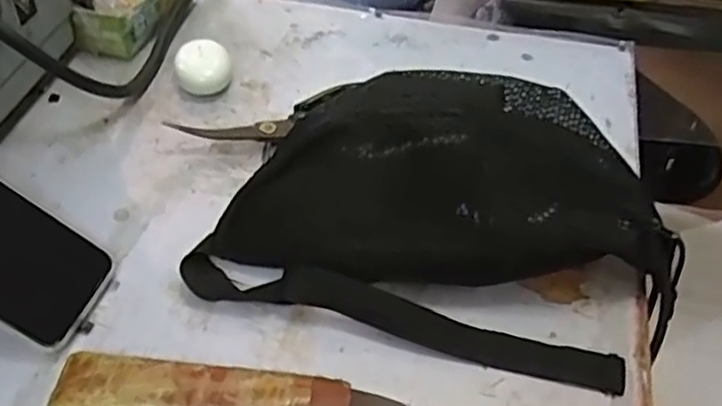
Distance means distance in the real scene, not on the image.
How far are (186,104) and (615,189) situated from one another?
0.33 meters

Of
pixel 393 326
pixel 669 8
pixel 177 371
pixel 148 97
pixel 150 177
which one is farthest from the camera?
pixel 669 8

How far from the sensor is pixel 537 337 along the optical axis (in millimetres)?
410

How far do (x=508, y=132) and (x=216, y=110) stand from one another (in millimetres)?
243

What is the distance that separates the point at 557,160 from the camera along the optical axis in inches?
16.60

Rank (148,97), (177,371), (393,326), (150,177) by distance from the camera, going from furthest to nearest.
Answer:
(148,97) → (150,177) → (393,326) → (177,371)

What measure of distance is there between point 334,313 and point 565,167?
0.16 m

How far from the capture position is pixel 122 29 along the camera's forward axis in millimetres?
570

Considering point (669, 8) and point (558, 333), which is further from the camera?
point (669, 8)

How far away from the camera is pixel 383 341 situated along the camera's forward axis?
1.319ft

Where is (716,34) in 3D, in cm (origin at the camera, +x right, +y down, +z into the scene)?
(33.2, -15.6, 68.0)

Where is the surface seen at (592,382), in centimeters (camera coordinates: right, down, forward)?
(12.9, 10.1, 38.8)

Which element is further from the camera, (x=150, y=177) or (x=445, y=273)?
(x=150, y=177)

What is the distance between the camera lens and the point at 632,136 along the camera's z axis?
0.54 m

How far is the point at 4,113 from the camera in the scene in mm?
494

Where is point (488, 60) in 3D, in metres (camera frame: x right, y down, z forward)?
(0.111, -0.124, 0.625)

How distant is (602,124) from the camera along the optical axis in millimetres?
567

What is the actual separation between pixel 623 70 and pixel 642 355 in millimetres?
284

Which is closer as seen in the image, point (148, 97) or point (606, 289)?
point (606, 289)

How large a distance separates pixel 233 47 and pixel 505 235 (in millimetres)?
317

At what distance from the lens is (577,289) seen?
43.8 cm

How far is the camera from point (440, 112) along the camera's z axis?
0.40 metres

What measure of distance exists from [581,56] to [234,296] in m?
0.39
